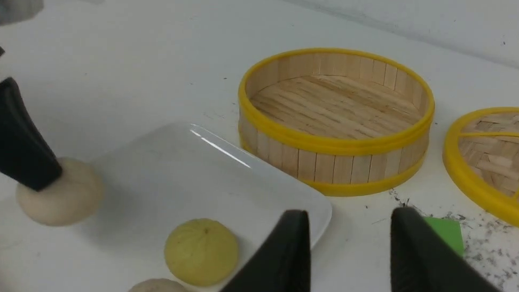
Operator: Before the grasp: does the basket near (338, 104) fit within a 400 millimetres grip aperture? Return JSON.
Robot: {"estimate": true}
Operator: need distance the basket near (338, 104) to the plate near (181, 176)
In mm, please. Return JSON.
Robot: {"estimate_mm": 203}
